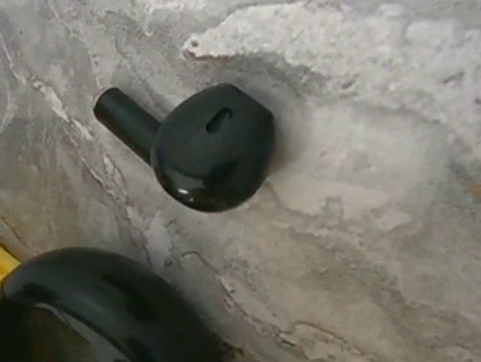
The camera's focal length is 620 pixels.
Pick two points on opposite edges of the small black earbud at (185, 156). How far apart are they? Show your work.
True size ≈ 1.4 cm
Opposite edges: (184, 100), (187, 204)
Size in the image = √((187 − 184)² + (204 − 100)²) = 104 px
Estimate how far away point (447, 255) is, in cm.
7.0
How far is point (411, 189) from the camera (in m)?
0.071
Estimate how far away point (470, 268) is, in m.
0.069
